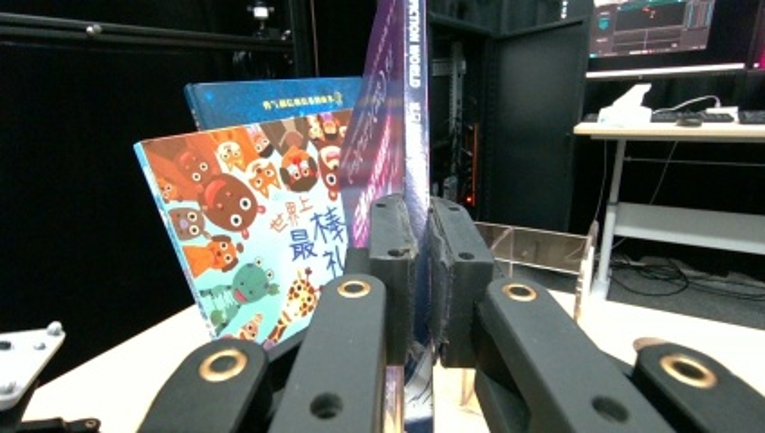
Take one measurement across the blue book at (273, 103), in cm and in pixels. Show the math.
True size ≈ 3.8 cm
Edges: (272, 80), (275, 120)
Apparent size = √((275 - 272)² + (120 - 80)²) = 40 px
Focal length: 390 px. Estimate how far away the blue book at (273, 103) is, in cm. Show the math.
Depth = focal length × true size / apparent size = 390 × 3.8 / 40 = 37.0 cm
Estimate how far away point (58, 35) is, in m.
0.854
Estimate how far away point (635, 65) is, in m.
1.496
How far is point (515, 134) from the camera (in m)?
1.813
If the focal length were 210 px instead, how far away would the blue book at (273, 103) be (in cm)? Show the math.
Depth = focal length × true size / apparent size = 210 × 3.8 / 40 = 19.9 cm
